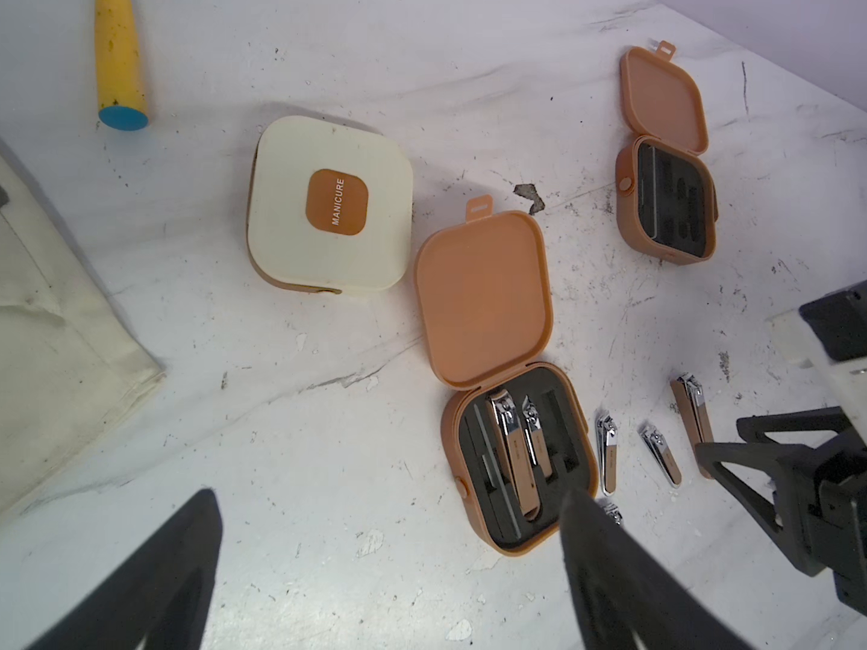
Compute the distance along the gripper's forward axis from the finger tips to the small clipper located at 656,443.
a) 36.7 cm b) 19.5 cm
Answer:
b)
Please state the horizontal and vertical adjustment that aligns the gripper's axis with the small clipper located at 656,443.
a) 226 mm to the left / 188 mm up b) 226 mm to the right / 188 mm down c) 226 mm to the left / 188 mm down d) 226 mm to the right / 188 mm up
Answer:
b)
